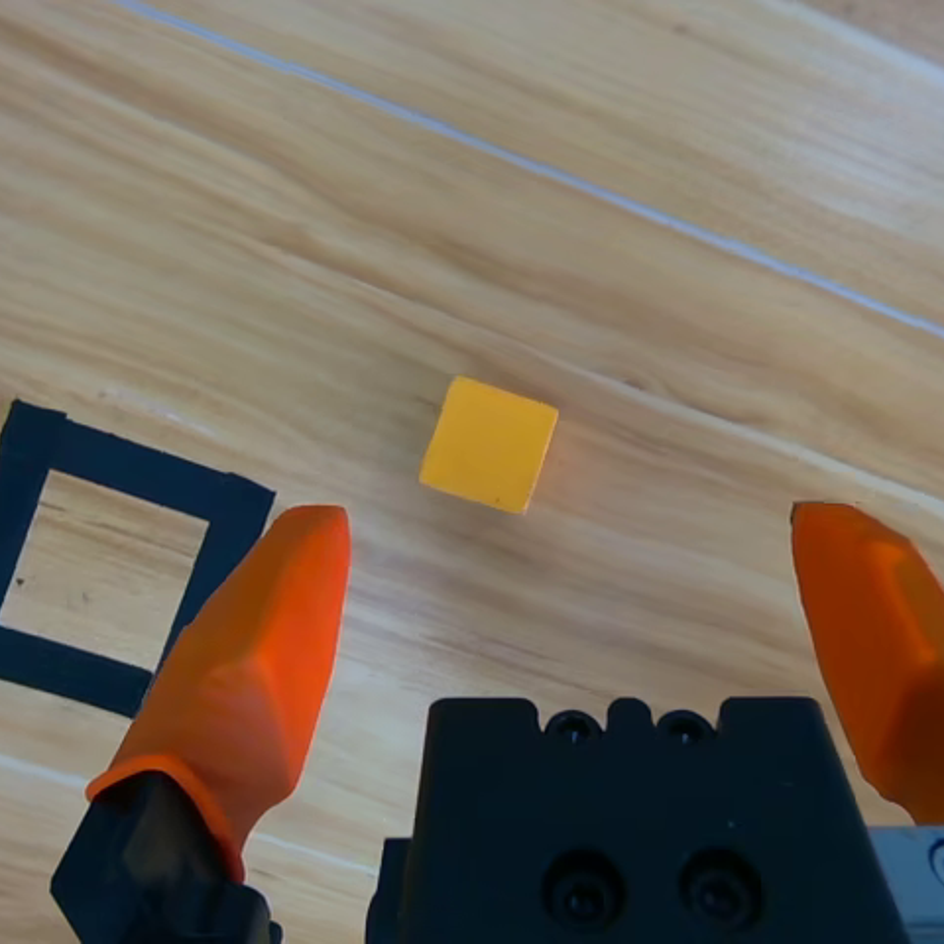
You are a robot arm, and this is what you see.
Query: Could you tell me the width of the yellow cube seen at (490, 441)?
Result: approx. 3.8 cm
